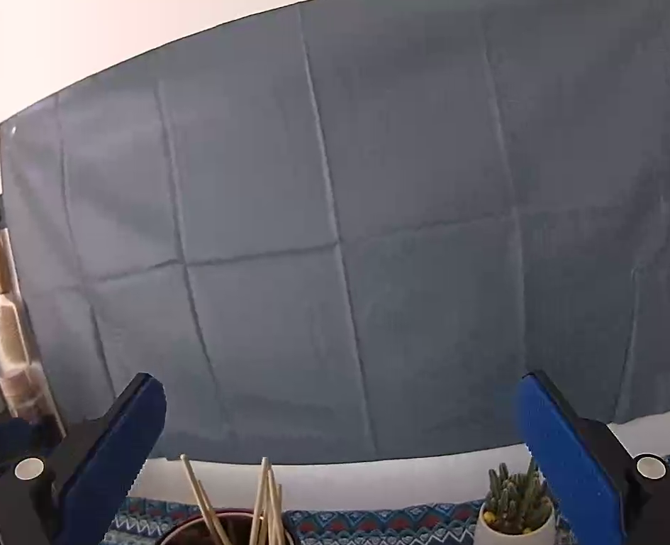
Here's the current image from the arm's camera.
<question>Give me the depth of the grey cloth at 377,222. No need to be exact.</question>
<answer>around 50 cm</answer>
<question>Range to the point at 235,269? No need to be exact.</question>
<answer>around 54 cm</answer>
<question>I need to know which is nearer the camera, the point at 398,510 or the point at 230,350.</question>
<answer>the point at 398,510</answer>
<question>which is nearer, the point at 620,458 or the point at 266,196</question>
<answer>the point at 620,458</answer>
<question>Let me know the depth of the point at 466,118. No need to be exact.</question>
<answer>around 46 cm</answer>
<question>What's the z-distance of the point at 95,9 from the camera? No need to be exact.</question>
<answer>around 51 cm</answer>
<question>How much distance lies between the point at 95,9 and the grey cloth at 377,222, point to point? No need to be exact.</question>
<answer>around 54 cm</answer>
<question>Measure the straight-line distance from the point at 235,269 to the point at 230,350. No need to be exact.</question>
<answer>around 11 cm</answer>
